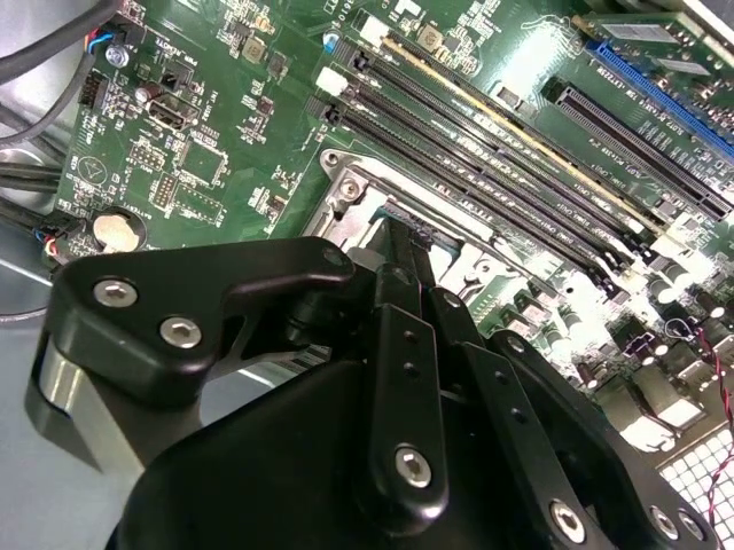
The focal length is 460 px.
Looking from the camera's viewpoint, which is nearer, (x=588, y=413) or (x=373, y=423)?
(x=373, y=423)

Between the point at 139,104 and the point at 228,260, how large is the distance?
0.123 metres

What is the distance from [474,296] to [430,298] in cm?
8.9

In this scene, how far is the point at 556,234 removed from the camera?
19.8cm

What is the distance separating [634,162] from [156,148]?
0.192 m

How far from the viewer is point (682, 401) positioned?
209 mm

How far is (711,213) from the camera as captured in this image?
18.0cm

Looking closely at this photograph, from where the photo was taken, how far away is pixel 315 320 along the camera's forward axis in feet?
0.351

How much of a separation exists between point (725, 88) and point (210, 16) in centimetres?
16.0

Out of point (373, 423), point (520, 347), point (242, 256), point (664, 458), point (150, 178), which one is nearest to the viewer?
point (373, 423)

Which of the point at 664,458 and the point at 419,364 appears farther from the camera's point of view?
the point at 664,458

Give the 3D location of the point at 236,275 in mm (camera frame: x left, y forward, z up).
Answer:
(25, 89, -1)

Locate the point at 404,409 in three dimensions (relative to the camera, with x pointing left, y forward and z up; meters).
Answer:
(-0.006, 0.073, -0.022)

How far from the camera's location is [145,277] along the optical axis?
7.7cm

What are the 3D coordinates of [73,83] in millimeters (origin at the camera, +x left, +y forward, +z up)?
(93, 143, 61)

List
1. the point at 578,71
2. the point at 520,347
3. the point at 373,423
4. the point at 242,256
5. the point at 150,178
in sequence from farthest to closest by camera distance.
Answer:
the point at 150,178 > the point at 578,71 > the point at 520,347 > the point at 242,256 > the point at 373,423

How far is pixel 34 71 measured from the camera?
0.186 meters

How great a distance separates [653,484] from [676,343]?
0.174 m

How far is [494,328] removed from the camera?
0.224 metres

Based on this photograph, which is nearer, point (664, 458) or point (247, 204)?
point (247, 204)

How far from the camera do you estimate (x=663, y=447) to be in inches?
8.75

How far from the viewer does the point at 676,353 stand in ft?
0.732
